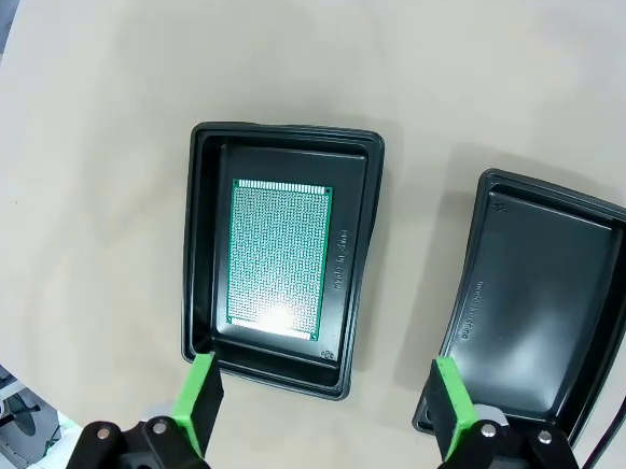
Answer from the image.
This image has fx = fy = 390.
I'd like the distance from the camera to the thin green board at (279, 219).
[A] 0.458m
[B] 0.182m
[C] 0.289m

C

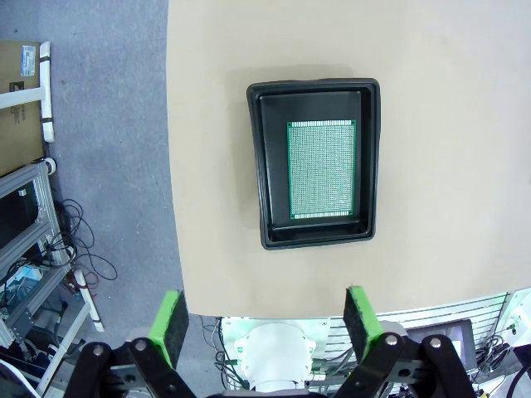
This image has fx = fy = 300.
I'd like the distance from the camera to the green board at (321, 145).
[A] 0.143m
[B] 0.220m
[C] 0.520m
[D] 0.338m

D

